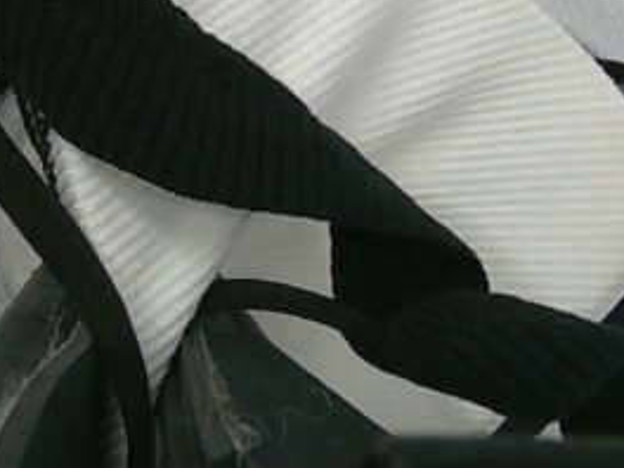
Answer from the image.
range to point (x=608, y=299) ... 179 millimetres
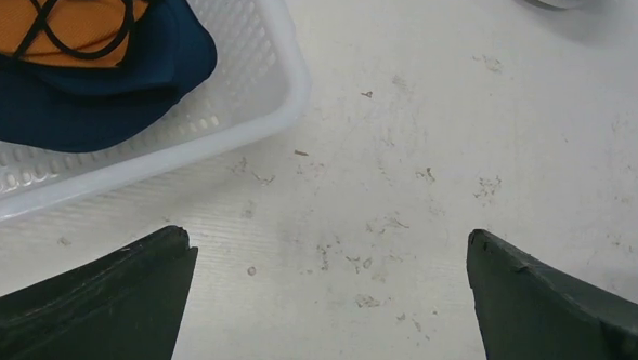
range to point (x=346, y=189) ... 417 millimetres
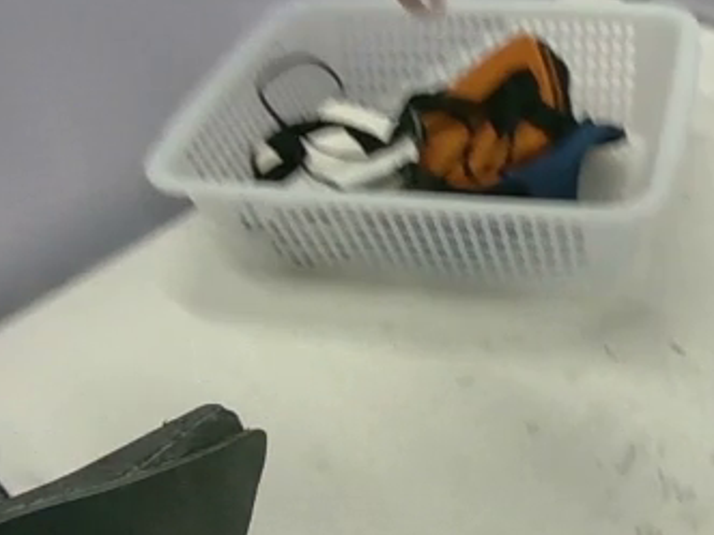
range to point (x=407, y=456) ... 555 millimetres
